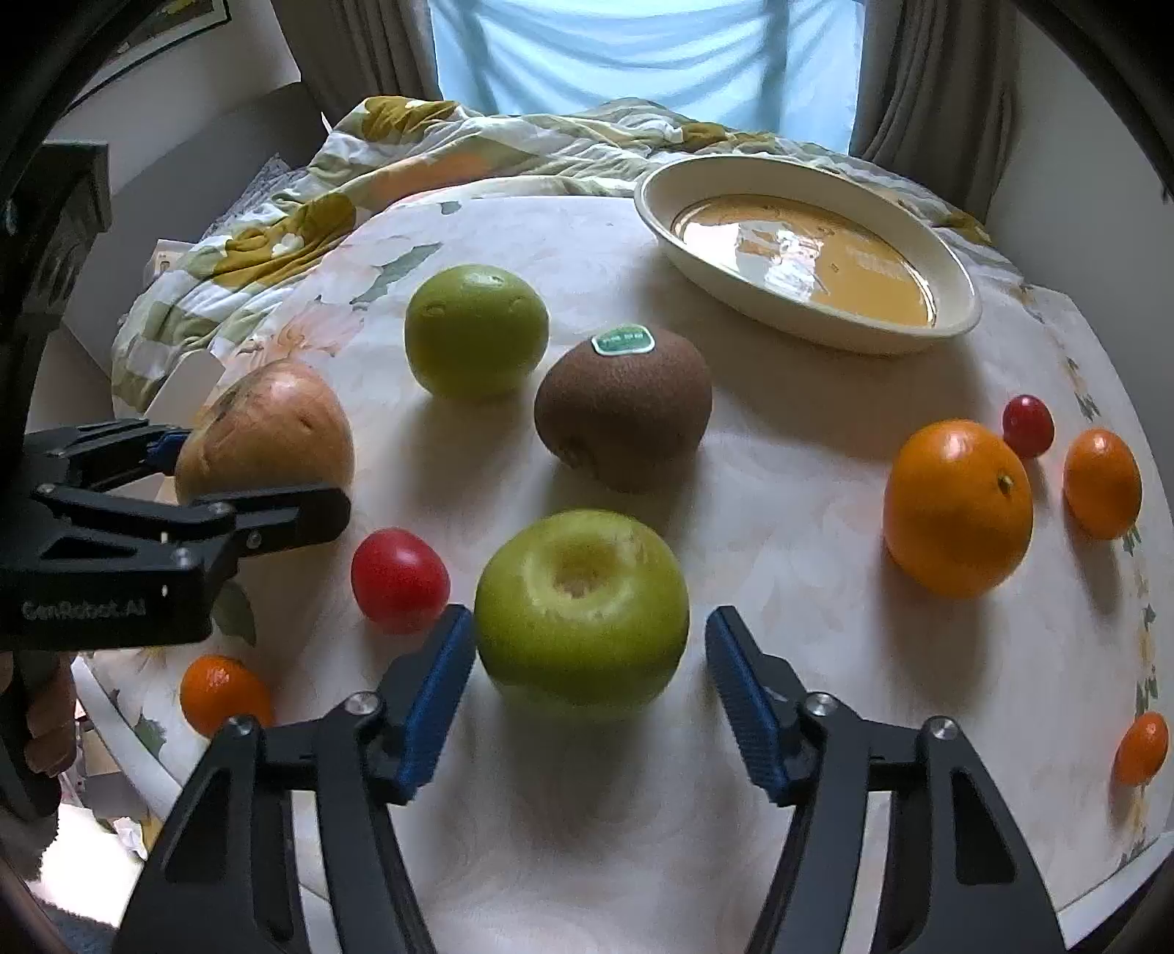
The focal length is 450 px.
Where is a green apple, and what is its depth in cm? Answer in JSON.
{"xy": [580, 605], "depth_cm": 8.9}
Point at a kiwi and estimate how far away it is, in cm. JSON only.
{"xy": [624, 414], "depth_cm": 12.1}
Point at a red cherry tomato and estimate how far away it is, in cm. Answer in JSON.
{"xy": [400, 579], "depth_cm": 11.7}
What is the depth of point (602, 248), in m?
0.23
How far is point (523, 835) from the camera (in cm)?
10.0
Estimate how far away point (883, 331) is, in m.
0.14
